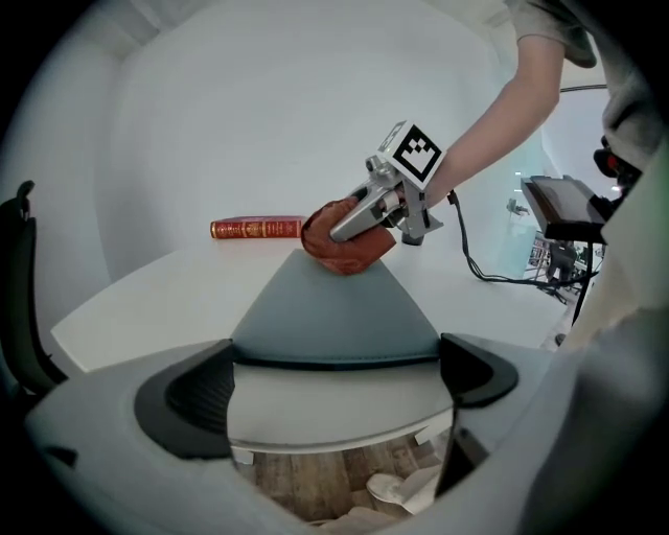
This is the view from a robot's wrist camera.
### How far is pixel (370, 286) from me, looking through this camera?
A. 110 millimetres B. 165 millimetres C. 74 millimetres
B

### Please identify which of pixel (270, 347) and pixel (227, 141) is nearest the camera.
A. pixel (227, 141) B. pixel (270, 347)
B

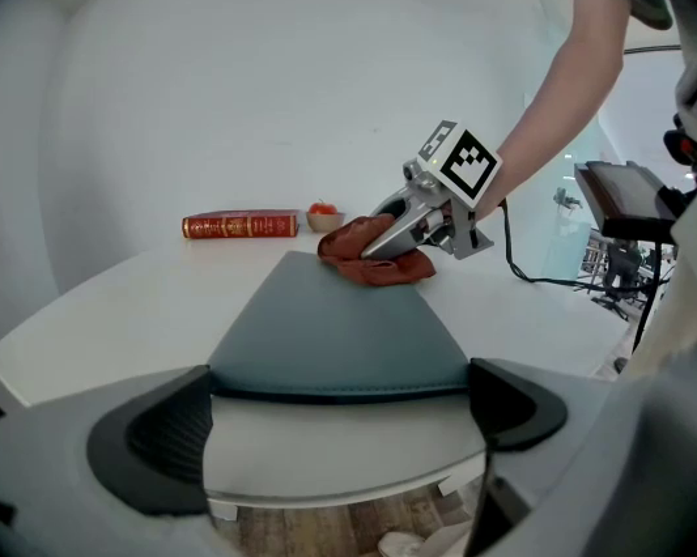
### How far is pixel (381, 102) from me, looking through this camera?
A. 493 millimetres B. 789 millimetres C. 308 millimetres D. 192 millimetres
A

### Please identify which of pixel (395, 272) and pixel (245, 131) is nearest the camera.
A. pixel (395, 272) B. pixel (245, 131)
A

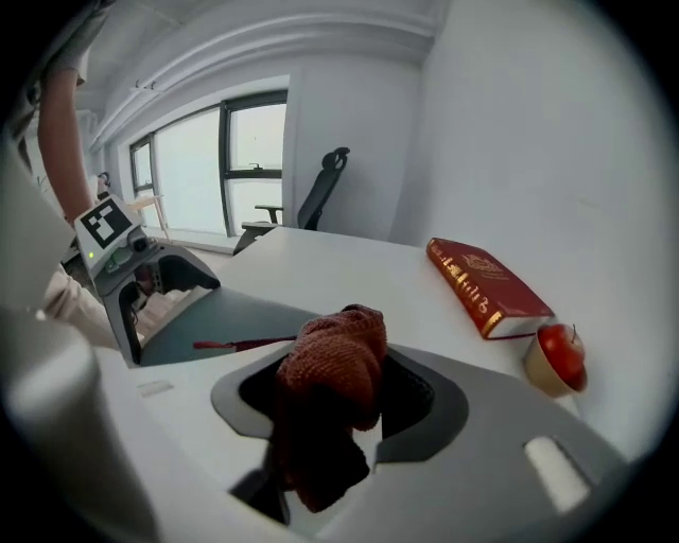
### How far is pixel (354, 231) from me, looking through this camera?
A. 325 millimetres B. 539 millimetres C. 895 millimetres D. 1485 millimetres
D

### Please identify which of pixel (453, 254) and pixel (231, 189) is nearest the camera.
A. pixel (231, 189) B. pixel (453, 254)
B

